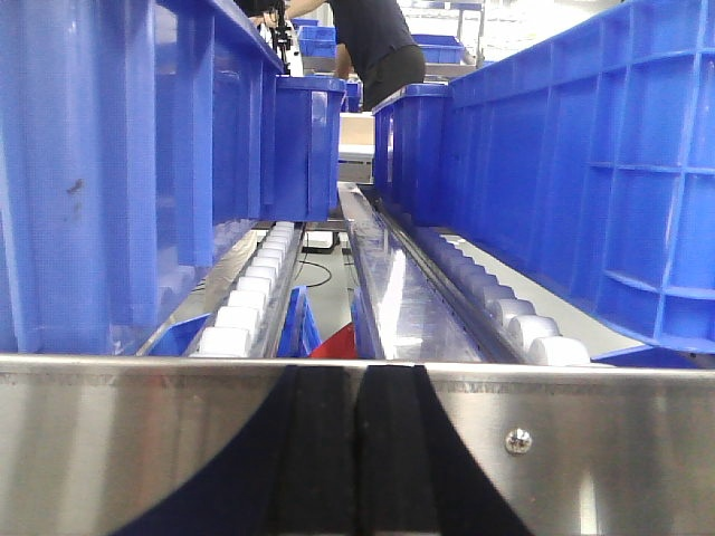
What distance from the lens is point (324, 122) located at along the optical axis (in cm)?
67.3

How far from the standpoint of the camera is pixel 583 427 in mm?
199

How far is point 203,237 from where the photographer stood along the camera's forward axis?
34.1 centimetres

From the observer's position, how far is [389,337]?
0.28 metres

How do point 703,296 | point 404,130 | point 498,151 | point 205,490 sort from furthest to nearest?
point 404,130, point 498,151, point 703,296, point 205,490

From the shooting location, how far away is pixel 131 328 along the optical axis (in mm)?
243

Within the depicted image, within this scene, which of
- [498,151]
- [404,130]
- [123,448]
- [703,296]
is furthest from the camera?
[404,130]

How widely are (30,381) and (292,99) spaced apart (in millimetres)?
517

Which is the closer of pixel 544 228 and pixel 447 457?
pixel 447 457

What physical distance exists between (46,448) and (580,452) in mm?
189

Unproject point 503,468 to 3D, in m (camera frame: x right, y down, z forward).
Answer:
(0.056, 0.080, 0.197)

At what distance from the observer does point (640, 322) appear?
26.5 centimetres

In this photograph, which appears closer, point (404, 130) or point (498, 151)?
point (498, 151)

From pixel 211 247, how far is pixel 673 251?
10.27 inches

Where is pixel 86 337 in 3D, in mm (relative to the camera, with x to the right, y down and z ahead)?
(-102, 37, 220)

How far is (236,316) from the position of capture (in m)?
0.30

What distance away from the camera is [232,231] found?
0.50 m

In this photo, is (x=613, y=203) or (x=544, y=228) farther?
(x=544, y=228)

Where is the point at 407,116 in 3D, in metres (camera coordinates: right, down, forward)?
(0.081, -0.164, 0.711)

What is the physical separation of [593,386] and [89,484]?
182 millimetres

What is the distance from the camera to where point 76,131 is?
0.665ft

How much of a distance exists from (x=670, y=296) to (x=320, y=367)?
21.6 centimetres

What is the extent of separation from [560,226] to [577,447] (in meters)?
0.18
